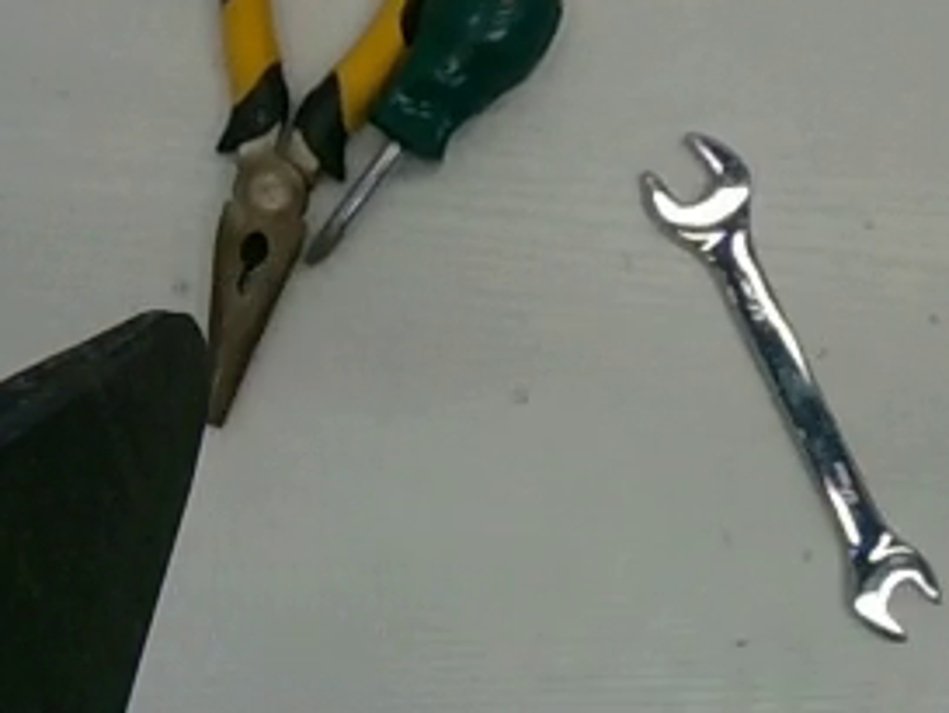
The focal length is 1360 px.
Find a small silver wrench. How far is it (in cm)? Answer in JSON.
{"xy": [710, 227], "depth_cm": 37.8}
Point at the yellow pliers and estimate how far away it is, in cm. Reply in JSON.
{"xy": [286, 147], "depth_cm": 34.7}
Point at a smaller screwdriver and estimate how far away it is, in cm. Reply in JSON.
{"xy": [488, 33], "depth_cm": 34.5}
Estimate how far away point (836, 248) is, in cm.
38.7
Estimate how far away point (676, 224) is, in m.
0.377
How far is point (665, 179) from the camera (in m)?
0.379
